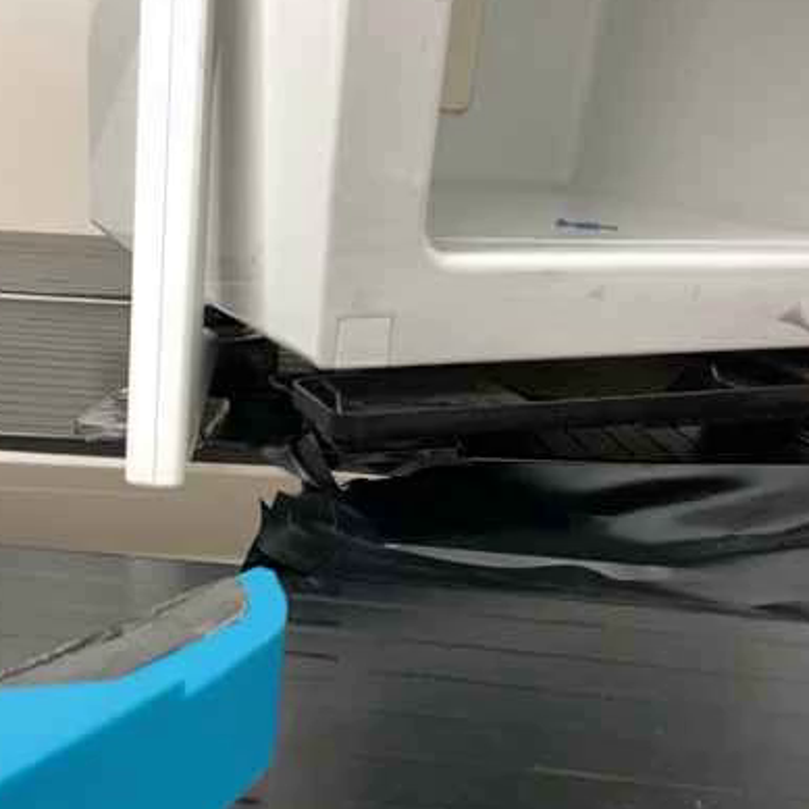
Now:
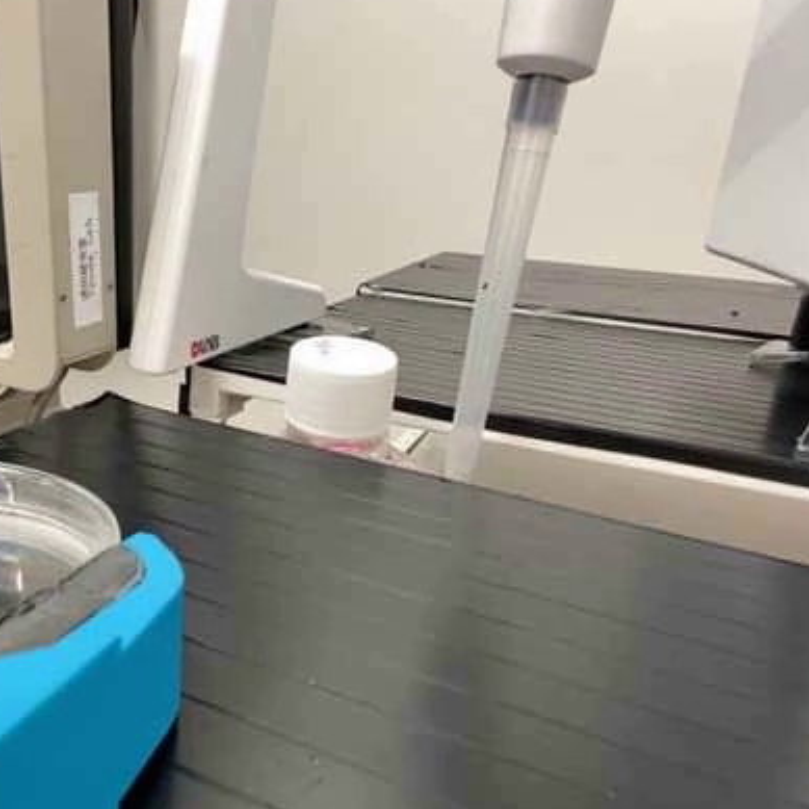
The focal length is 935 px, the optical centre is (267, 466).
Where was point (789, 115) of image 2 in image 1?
[107, 97]
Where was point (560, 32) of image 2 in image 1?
out of view
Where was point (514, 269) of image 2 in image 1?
out of view
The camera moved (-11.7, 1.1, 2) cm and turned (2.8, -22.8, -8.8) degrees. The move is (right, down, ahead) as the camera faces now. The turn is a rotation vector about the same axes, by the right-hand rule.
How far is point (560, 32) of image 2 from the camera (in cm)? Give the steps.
Same point in image 1: out of view, so can't triangulate
Depth: about 30.2 cm
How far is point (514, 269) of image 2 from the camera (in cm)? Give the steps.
Same point in image 1: out of view, so can't triangulate
Depth: about 33.1 cm
